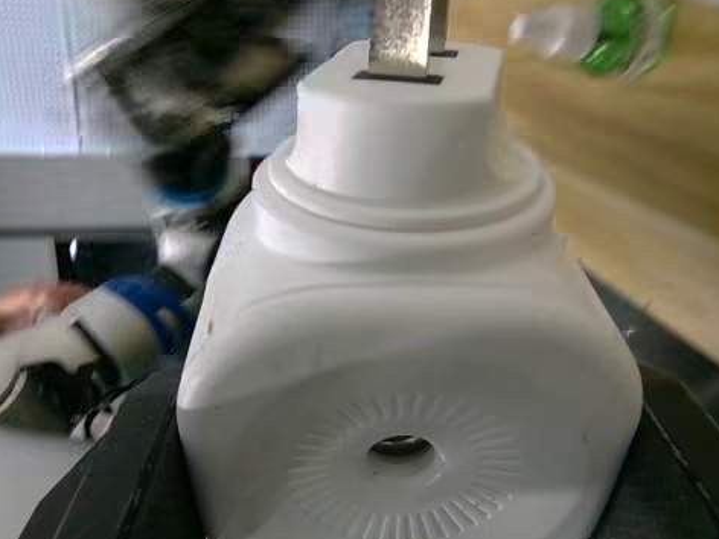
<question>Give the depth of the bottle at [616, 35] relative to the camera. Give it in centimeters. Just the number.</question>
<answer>32</answer>
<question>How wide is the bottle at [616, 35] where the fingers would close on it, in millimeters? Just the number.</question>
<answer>37</answer>
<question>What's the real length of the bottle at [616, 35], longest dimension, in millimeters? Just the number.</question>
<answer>84</answer>
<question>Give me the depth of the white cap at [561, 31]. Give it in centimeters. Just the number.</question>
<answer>32</answer>
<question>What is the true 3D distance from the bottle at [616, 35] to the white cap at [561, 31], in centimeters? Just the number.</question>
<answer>3</answer>
